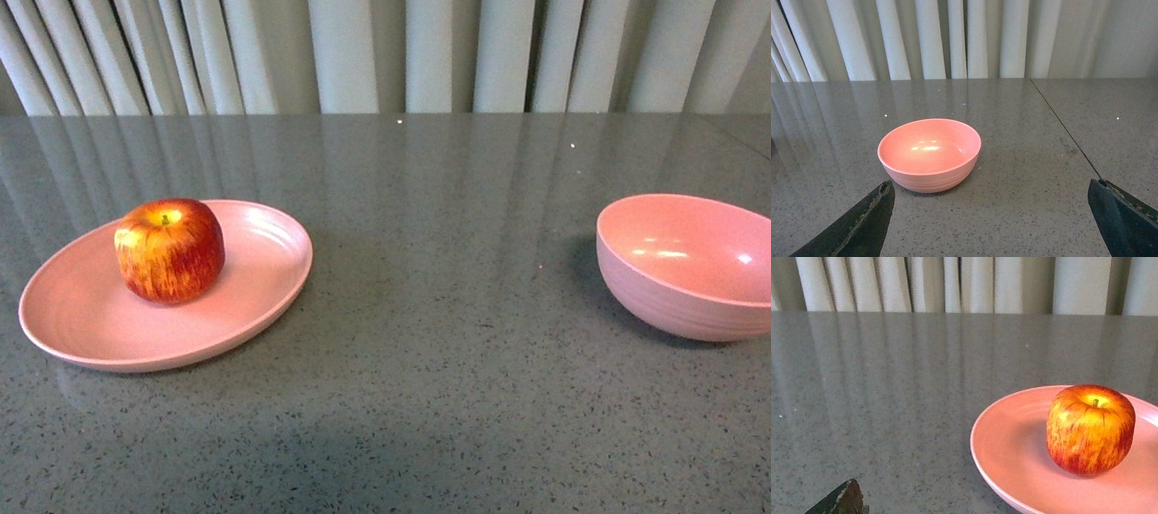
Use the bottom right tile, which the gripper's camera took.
- Given the gripper's current pointing direction, how far ahead of the fingertips is the apple near (1090, 429)?
A. 0.111 meters B. 0.242 meters C. 0.164 meters
- C
- Given the gripper's current pointing direction, how far ahead of the fingertips is the plate near (1013, 454)?
A. 0.098 meters B. 0.413 meters C. 0.201 meters
- C
- If you want to line up with the apple near (1090, 429), is it a left or a right move?
A. right B. left
- A
